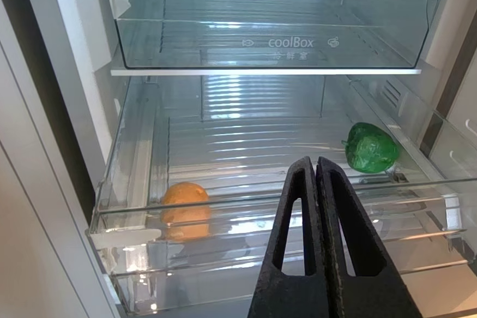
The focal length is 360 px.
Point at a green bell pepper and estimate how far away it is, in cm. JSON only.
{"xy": [370, 147], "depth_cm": 55.4}
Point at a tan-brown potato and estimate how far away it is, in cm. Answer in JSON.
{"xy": [184, 209], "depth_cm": 31.8}
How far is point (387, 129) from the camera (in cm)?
63.1
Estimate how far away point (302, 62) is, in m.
0.521
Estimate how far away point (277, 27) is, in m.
0.478
